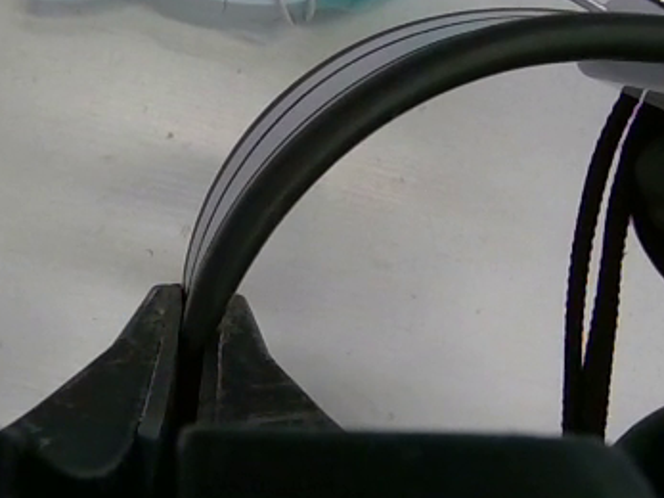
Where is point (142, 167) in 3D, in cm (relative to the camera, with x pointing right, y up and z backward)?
(-8.8, 3.8, -34.2)

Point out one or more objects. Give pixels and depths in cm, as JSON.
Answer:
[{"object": "headband", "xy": [398, 73], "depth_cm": 11.3}]

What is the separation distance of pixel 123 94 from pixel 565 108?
0.785ft

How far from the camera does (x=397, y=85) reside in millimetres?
113

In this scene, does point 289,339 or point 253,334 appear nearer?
point 253,334

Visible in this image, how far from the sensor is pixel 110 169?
0.34 m

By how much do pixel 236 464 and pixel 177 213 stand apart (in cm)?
32.4

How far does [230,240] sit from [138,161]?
9.52 inches

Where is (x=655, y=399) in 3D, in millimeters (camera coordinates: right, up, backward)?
(184, -86, -461)

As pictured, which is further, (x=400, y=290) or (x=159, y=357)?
(x=400, y=290)

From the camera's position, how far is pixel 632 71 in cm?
13.4

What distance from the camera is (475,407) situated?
41.7 cm

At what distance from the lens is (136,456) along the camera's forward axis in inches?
2.80

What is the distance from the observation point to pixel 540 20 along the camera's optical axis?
4.59 inches

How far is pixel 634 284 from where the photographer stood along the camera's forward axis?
45.0 cm

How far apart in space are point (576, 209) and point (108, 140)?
0.26 meters

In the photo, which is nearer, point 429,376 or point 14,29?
point 14,29

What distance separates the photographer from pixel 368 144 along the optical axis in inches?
15.11
